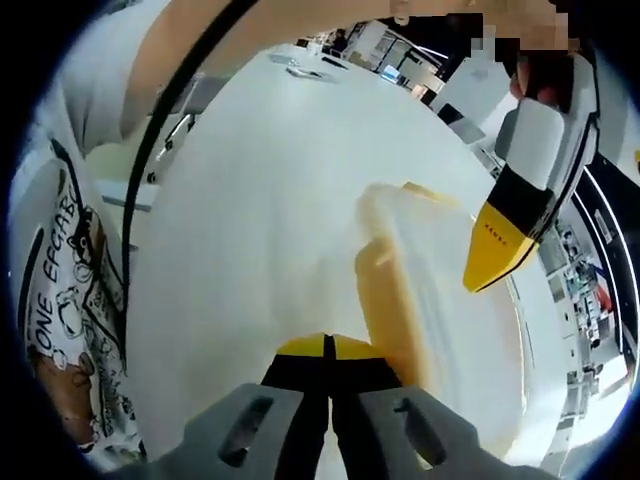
Taking depth into account, point 488,230 and point 350,147 are 26 centimetres apart.
Of point 351,104 and point 488,230, the more distant from the viewpoint is point 351,104.
Between point 335,125 and point 478,287, the object deeper in the scene is point 335,125.
Seen from the camera, point 408,104 lies at a depth of 82 centimetres.
